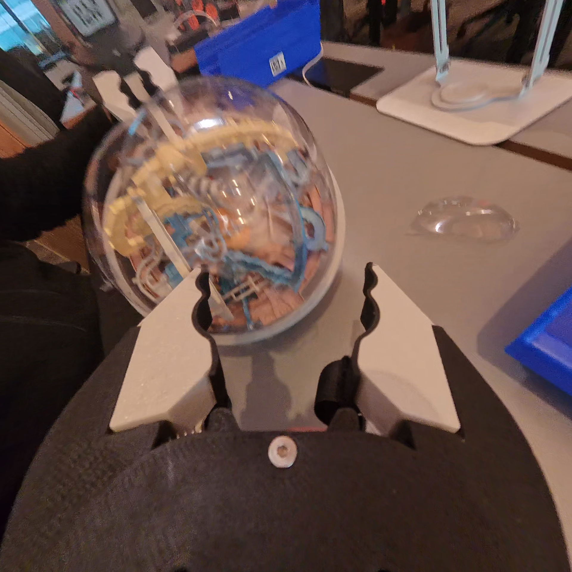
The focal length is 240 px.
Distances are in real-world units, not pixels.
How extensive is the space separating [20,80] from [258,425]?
8.069 ft

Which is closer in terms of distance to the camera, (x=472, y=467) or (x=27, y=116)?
(x=472, y=467)

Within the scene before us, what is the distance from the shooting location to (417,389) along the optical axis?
6.6cm

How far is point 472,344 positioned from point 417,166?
248 millimetres

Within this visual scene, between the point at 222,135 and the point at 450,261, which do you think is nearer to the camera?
the point at 222,135

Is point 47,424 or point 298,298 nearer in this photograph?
point 298,298

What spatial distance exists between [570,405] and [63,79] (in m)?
2.563

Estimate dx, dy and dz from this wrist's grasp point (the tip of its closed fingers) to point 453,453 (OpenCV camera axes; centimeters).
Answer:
(3.6, 5.2, -10.0)

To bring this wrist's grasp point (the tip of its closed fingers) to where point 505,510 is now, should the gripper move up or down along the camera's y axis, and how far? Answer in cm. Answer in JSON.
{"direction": "down", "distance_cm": 5.7}

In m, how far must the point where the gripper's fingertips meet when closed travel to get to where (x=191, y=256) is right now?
0.065

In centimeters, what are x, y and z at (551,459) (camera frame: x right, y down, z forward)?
(17.5, 11.5, 15.8)

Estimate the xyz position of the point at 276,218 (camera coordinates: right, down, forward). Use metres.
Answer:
(-0.007, -0.046, 0.164)

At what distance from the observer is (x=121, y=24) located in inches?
10.23

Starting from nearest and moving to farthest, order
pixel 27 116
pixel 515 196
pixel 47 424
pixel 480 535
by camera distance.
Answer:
1. pixel 480 535
2. pixel 47 424
3. pixel 515 196
4. pixel 27 116

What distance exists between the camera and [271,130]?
17.1 centimetres

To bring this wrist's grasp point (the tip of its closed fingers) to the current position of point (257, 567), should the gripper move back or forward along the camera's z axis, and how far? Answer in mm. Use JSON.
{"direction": "back", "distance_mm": 116}

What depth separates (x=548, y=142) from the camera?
287 millimetres

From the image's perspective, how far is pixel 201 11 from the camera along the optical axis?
0.797m

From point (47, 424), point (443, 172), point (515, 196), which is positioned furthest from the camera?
point (443, 172)

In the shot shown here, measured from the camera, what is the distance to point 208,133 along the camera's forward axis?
15.8 centimetres

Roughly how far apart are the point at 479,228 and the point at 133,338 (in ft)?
1.051

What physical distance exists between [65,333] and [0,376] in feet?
0.200

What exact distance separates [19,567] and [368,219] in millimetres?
331

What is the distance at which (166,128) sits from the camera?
0.163 m

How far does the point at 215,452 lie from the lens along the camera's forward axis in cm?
4.9

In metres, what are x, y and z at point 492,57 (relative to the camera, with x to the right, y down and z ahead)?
(1.486, -1.644, 1.723)

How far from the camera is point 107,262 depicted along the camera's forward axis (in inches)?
6.85
